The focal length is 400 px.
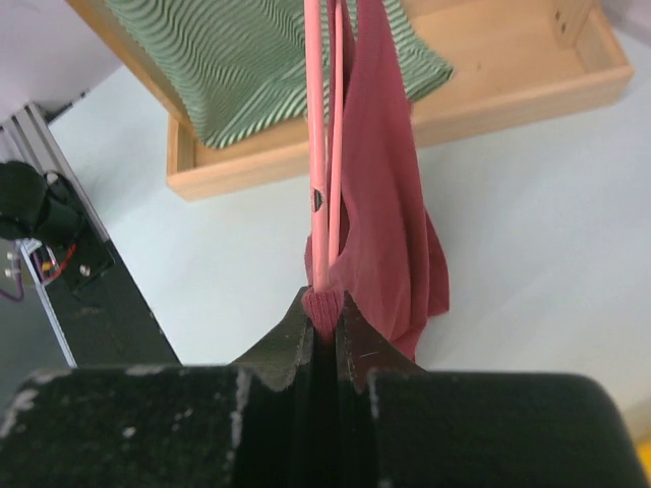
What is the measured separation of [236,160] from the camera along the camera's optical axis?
50.8 centimetres

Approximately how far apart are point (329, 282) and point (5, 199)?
1.742 ft

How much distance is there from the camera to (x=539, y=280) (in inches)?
16.83

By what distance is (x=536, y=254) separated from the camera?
43.7 cm

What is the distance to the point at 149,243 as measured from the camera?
56.3 cm

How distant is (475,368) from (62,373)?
0.434 m

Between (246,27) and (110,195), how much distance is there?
33.4 cm

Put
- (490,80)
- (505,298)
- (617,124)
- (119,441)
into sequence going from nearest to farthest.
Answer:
(119,441), (505,298), (617,124), (490,80)

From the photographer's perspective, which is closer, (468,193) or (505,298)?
(505,298)

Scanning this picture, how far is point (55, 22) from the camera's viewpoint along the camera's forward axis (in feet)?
2.154

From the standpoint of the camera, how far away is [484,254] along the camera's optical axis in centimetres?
45.0

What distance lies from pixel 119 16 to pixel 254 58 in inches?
7.19

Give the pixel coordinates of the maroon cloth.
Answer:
(381, 203)

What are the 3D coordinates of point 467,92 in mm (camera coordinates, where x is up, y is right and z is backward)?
(203, 180, -518)

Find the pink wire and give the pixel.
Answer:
(320, 122)

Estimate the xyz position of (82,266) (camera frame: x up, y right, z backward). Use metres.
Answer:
(-0.029, -0.356, -0.568)

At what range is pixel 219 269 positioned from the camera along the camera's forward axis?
522mm

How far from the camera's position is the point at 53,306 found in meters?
0.561

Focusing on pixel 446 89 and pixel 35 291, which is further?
pixel 35 291
